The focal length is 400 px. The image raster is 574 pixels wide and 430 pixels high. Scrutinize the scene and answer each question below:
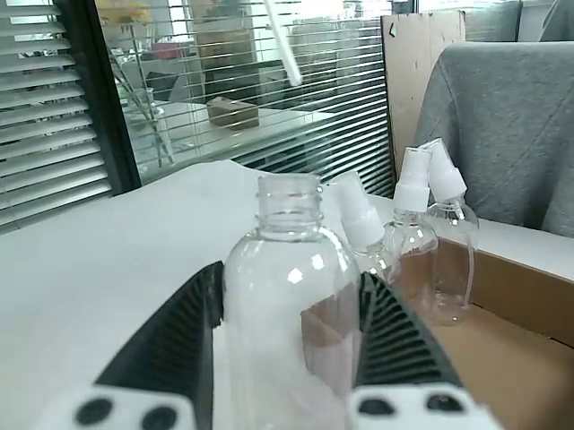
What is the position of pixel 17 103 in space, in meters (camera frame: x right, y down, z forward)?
(-0.412, -0.167, 0.601)

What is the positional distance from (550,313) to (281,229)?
0.946ft

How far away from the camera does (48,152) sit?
0.638 meters

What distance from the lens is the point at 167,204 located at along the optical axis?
636 mm

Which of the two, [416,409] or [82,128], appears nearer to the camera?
[416,409]

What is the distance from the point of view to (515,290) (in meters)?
0.331

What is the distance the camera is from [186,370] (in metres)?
0.088

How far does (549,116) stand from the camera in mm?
454

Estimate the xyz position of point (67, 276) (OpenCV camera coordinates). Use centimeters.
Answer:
(-26.6, 7.2, 47.7)

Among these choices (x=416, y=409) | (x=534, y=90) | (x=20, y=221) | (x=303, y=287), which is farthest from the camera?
(x=20, y=221)

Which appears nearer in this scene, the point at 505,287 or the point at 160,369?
the point at 160,369

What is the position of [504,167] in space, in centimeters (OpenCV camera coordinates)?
(27.4, -6.3, 52.8)

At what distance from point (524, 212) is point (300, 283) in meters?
0.524

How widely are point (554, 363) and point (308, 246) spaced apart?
0.913ft

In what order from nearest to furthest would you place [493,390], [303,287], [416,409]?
[416,409]
[303,287]
[493,390]

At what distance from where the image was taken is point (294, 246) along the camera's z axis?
0.400ft

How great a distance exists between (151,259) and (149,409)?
17.67 inches

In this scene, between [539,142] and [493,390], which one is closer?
[493,390]

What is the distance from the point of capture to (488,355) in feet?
1.030

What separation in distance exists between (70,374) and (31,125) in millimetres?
440

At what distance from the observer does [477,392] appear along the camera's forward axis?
0.936ft

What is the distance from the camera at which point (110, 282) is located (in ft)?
1.499

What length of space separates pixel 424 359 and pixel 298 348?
1.77 inches
